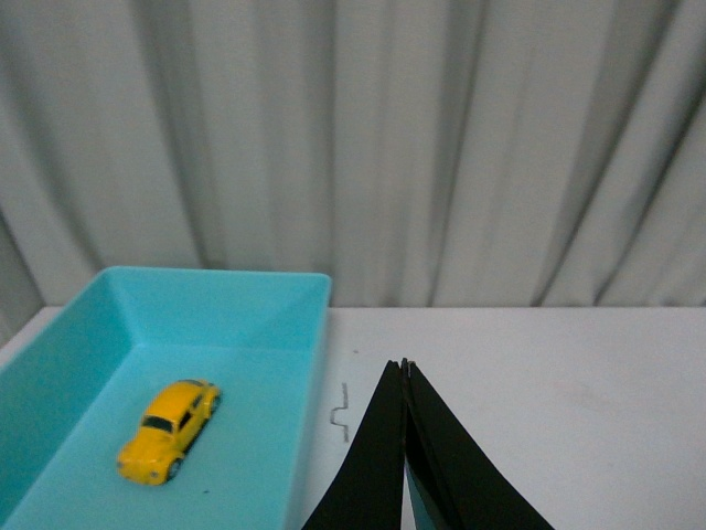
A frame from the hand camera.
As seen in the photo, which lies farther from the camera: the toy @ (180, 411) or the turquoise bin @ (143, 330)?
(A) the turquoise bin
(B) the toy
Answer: (A) the turquoise bin
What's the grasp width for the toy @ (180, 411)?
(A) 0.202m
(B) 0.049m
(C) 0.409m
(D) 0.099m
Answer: (B) 0.049m
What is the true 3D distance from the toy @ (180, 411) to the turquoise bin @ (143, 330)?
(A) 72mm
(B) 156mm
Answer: (B) 156mm
